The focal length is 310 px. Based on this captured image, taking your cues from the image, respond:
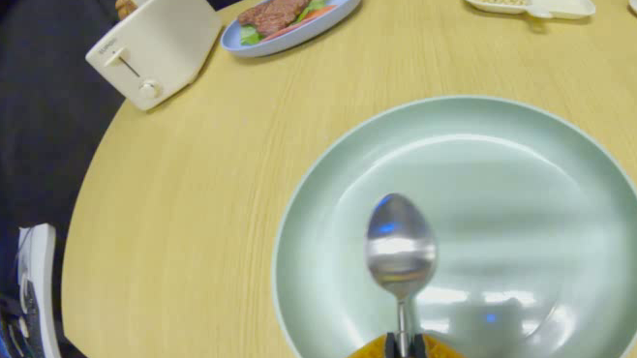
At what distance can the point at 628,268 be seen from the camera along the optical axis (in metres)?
0.09

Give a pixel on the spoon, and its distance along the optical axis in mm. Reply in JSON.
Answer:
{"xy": [400, 248], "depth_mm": 148}

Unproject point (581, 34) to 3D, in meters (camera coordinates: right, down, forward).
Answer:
(0.240, -0.183, 0.196)

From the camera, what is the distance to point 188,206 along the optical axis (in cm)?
26.7

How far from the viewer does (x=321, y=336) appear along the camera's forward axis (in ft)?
0.47

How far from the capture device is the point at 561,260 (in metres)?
0.12

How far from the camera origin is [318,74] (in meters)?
0.28

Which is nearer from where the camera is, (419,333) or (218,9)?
(419,333)

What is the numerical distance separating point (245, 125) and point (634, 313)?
12.83 inches

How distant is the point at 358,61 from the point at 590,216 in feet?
0.79

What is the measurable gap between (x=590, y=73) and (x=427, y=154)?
0.578ft

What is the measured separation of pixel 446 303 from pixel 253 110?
0.826ft

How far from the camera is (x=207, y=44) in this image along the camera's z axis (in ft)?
1.37

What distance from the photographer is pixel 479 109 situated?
6.38 inches

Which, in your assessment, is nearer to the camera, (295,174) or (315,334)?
(315,334)

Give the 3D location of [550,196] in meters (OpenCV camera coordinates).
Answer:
(0.123, 0.009, 0.134)

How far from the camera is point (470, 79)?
212 millimetres

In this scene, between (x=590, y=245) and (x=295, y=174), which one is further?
(x=295, y=174)
